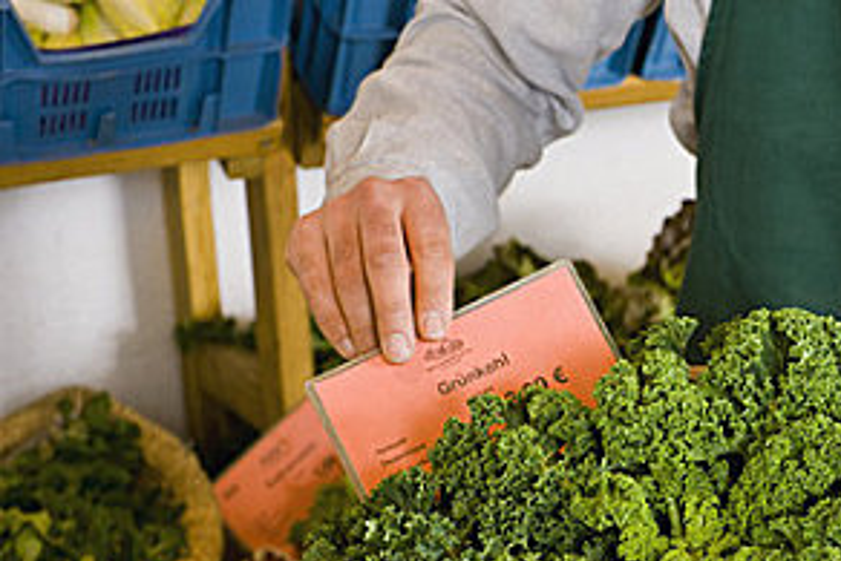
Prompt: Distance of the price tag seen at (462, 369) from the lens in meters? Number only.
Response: 1.23

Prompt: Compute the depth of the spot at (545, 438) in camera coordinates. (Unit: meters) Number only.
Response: 1.17

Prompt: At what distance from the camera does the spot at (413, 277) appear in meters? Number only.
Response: 1.24

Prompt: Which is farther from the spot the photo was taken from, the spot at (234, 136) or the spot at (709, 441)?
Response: spot at (234, 136)

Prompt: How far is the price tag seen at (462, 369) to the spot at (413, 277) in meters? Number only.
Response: 0.06

